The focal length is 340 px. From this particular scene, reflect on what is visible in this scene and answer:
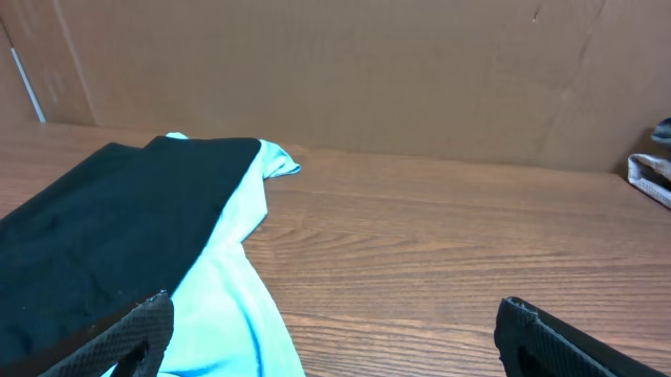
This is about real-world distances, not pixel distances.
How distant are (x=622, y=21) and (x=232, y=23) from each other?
59.2cm

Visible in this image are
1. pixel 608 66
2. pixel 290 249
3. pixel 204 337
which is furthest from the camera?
pixel 608 66

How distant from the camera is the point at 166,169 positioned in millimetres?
447

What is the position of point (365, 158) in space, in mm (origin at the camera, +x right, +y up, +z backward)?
(50, 54, -599)

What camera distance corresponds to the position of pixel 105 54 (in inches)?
21.39

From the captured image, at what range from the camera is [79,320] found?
244 mm

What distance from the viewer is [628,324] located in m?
0.322

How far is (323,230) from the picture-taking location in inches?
16.00

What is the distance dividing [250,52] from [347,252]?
1.180 ft

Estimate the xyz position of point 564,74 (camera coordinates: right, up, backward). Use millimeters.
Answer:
(374, 188, -553)

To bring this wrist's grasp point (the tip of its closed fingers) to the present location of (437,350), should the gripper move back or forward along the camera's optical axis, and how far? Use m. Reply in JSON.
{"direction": "forward", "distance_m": 0.185}

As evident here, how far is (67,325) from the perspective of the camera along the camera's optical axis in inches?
9.48

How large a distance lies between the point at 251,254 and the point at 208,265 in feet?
0.153

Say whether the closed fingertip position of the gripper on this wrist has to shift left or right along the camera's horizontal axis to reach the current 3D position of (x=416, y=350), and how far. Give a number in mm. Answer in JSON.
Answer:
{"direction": "right", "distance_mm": 67}

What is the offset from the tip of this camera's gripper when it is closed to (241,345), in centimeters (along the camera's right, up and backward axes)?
(-7.3, -8.8, -16.8)

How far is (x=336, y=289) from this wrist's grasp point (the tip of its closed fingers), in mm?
242

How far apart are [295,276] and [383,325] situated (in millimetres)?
97

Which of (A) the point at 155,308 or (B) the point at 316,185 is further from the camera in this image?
(B) the point at 316,185

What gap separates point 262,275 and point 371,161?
0.316m

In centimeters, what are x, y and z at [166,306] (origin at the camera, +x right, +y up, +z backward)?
(-4.6, -3.2, -9.2)

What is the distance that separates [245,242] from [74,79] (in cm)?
46.0

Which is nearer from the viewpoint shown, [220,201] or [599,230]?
[220,201]

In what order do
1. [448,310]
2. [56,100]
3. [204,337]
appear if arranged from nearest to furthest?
[204,337] → [448,310] → [56,100]

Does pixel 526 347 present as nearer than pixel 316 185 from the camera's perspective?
Yes

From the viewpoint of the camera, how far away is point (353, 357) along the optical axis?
26.8 cm

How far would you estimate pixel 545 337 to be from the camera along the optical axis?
74mm

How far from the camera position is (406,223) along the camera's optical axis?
1.429 feet
